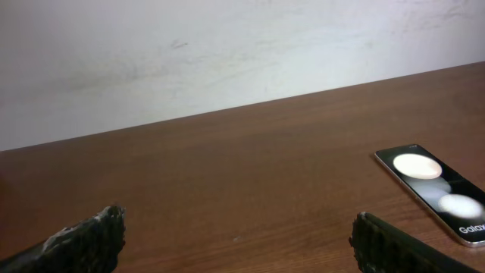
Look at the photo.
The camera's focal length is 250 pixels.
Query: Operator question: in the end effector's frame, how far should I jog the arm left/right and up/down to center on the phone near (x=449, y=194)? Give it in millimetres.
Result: right by 252mm, then down by 121mm
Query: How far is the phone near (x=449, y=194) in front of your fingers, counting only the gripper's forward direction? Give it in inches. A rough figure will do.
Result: 7in
